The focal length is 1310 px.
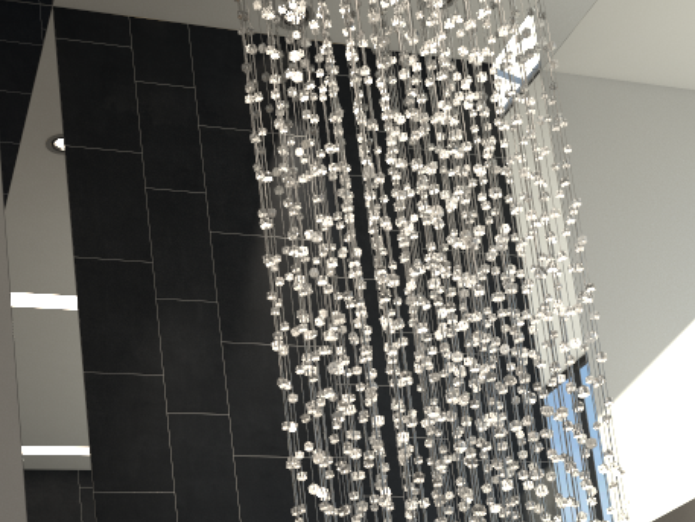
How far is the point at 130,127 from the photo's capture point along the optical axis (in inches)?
261

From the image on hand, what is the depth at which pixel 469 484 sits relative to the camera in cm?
638

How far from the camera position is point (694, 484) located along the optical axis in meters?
6.87

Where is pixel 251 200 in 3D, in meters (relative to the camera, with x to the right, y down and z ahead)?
(-0.46, -0.27, 6.68)

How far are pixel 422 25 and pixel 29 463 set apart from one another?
2.59 meters

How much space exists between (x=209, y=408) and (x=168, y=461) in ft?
1.11

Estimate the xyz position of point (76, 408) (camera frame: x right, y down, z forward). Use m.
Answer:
(-1.19, 0.62, 5.82)

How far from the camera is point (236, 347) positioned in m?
6.26

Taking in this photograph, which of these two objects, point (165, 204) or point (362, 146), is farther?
point (165, 204)

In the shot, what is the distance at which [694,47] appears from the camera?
7.79m

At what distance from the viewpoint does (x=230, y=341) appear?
6267 millimetres

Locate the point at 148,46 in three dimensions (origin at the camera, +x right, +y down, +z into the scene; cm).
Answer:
(-96, -98, 687)

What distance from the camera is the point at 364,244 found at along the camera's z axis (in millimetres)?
6804

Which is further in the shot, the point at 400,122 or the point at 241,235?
the point at 241,235

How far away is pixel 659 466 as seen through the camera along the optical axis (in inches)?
269

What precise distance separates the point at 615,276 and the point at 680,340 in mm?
488

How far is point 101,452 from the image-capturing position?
5.76m

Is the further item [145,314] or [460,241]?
[145,314]

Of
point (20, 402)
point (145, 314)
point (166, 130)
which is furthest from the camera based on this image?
point (166, 130)

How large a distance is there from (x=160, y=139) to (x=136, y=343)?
3.50 feet

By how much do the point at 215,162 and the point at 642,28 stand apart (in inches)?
95.4

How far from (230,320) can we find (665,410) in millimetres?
2367

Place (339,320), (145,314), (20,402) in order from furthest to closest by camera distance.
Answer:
(145,314) > (20,402) > (339,320)
